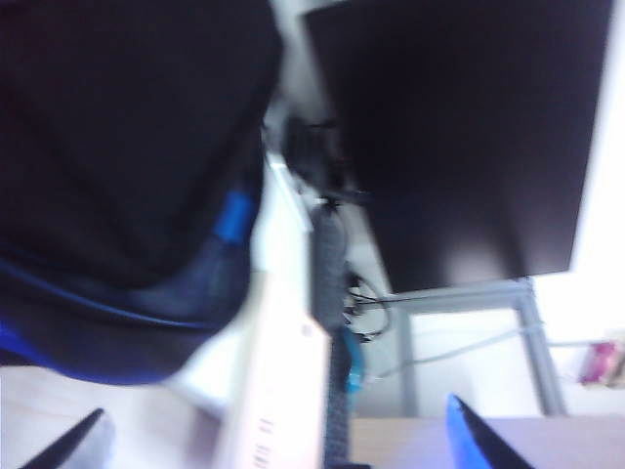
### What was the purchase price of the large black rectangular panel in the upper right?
The purchase price of the panel cannot be determined from the photograph.

### Of the two, the spot at pixel <148, 362> and the spot at pixel <286, 168>, which is closest to the camera? Tell me briefly.
the spot at pixel <148, 362>

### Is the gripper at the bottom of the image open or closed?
It is open.

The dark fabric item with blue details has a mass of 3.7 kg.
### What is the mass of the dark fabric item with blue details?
The dark fabric item with blue details has a mass of 3.7 kg.

### For the spot at pixel <421, 104> and the spot at pixel <219, 430>, whose distance to the camera is larger? Tell me briefly.
The spot at pixel <421, 104>, I'd say.

### Given the monitor at <459, 137> and the spot at <127, 166>, return the one closer to the camera. Tell me briefly.
the spot at <127, 166>

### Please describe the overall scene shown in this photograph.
The photograph is a blurry, tilted view of an indoor space, with a large black panel at the upper right and a dark fabric item with blue details at the left. A grey metal frame and several cables are visible between and below them, against bright, pale surroundings. Parts of a gripper appear along the bottom edge.

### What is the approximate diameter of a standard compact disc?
Approximately 12 centimetres.

